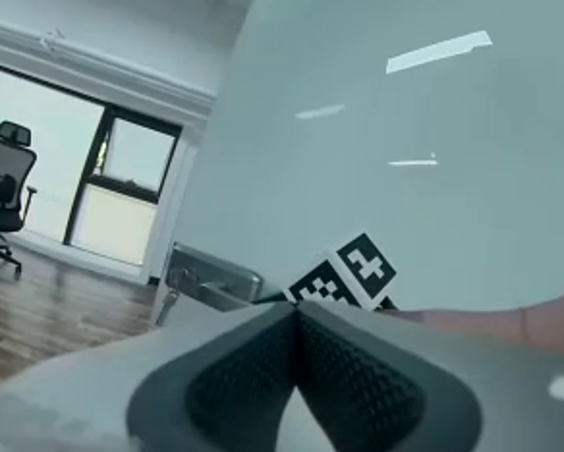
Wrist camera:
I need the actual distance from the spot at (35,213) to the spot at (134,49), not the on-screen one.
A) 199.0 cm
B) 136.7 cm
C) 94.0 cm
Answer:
A) 199.0 cm
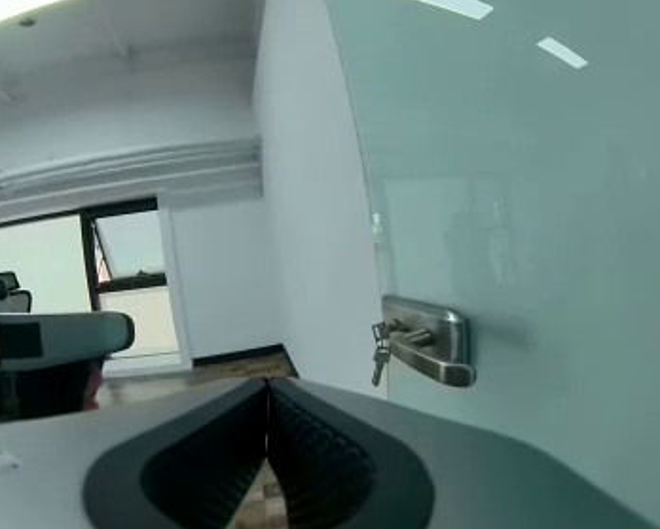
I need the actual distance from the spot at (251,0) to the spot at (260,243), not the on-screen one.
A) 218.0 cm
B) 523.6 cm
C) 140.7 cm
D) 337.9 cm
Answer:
A) 218.0 cm
